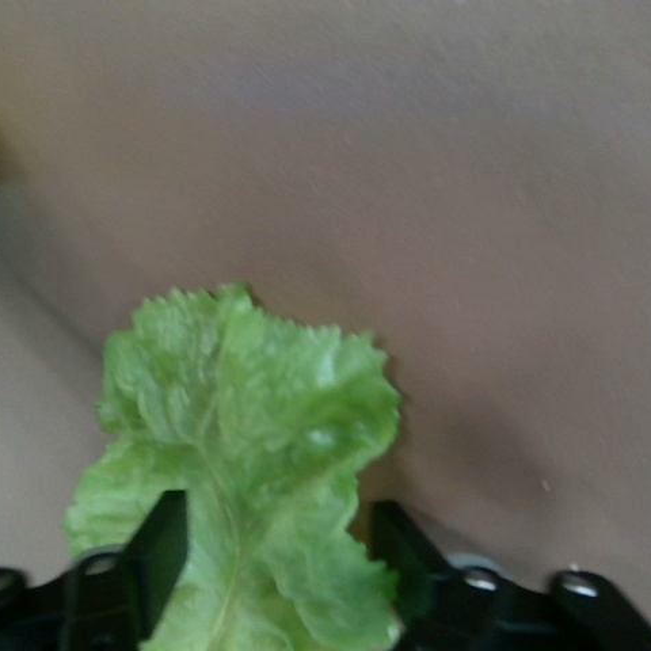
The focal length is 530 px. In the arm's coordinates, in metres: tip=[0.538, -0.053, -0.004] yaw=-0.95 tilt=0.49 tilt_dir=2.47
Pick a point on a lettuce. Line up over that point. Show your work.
Lettuce: at (243, 407)
Where the gripper would land: (286, 519)
Gap right in the picture ≈ 0.000 m
Gap up in the picture ≈ 0.045 m
Picture right, in the arm's axes = (cos(yaw), sin(yaw)) = (cos(-0.95), sin(-0.95)) = (0.582, -0.813)
Picture up, in the arm's axes = (-sin(yaw), cos(yaw)) = (0.813, 0.582)
Move = gap right · picture right + gap up · picture up = 0.000 · (0.582, -0.813) + 0.045 · (0.813, 0.582) = (0.037, 0.026) m
New position = tip + move = (0.538, -0.053) + (0.037, 0.026) = (0.575, -0.027) m
Distance to move = √(0.037² + 0.026²) = 0.045 m
Lined up already (within 0.02 m)? 0.045 ≥ 0.02, so no
